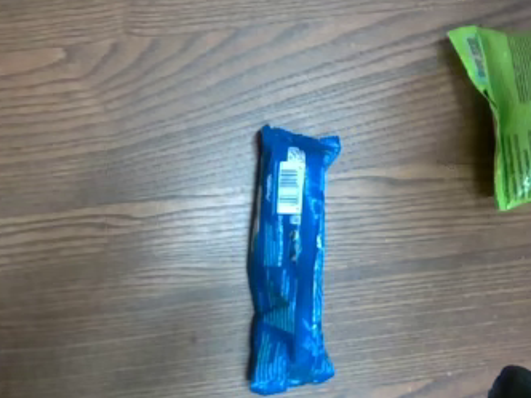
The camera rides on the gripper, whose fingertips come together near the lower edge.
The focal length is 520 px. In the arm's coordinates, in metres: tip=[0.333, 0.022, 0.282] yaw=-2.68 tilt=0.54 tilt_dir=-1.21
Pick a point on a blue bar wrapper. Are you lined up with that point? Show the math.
Blue bar wrapper: pixel (290, 362)
Spot straight below the gripper: (182, 288)
Offset right in the picture: about 0.077 m
Offset up in the picture: about -0.050 m
Picture right, in the arm's axes = (cos(yaw), sin(yaw)) = (cos(-2.68), sin(-2.68)) = (-0.895, -0.445)
Picture up, in the arm's axes = (-sin(yaw), cos(yaw)) = (0.445, -0.895)
Move = offset right * picture right + offset up * picture up = 0.077 * (-0.895, -0.445) + (-0.050) * (0.445, -0.895) = (-0.091, 0.010) m
Goal = tip + move = (0.333, 0.022) + (-0.091, 0.010) = (0.242, 0.032) m
Distance to move = sqrt((-0.091)^2 + 0.010^2) = 0.092 m
Lined up (within 0.02 m)? 0.092 >= 0.02, so no
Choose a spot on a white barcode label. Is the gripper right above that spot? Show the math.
White barcode label: pixel (290, 168)
Spot straight below the gripper: (182, 288)
Offset right in the picture: about 0.075 m
Offset up in the picture: about 0.087 m
Picture right, in the arm's axes = (cos(yaw), sin(yaw)) = (cos(-2.68), sin(-2.68)) = (-0.895, -0.445)
Picture up, in the arm's axes = (-sin(yaw), cos(yaw)) = (0.445, -0.895)
Move = offset right * picture right + offset up * picture up = 0.075 * (-0.895, -0.445) + 0.087 * (0.445, -0.895) = (-0.028, -0.111) m
Goal = tip + move = (0.333, 0.022) + (-0.028, -0.111) = (0.305, -0.089) m
Distance to move = sqrt((-0.028)^2 + (-0.111)^2) = 0.114 m
Lined up (within 0.02 m)? 0.114 >= 0.02, so no
